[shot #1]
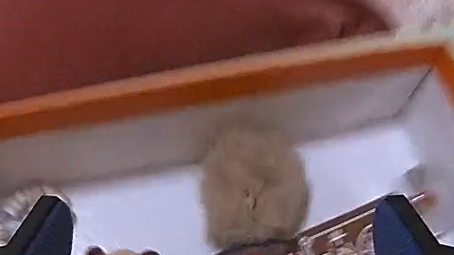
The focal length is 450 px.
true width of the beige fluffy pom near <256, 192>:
0.044m
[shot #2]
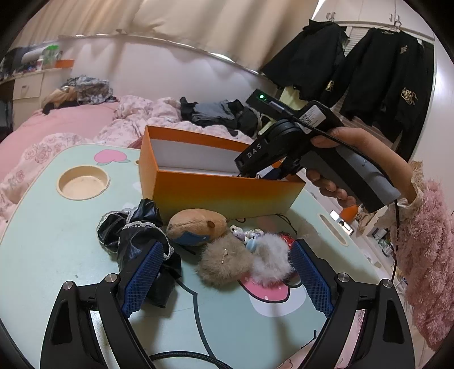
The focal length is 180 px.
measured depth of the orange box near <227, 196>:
0.178m
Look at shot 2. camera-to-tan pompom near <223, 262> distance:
0.125m
